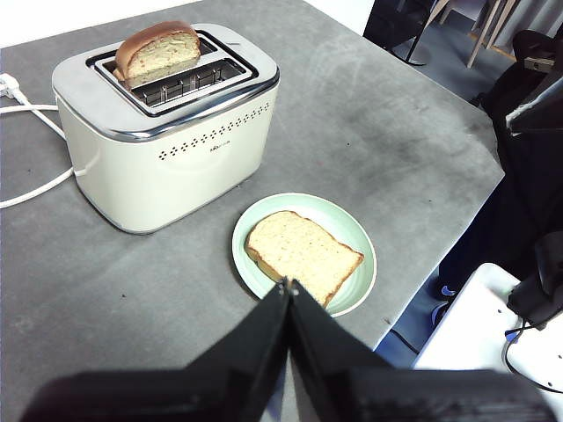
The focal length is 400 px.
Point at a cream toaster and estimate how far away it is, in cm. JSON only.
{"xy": [168, 132], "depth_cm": 40.6}
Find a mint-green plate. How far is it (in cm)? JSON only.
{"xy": [347, 221], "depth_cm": 60.3}
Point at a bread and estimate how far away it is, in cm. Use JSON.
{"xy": [301, 253], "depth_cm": 52.9}
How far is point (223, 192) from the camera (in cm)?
57.6
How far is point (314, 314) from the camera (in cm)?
10.3
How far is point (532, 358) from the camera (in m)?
0.520
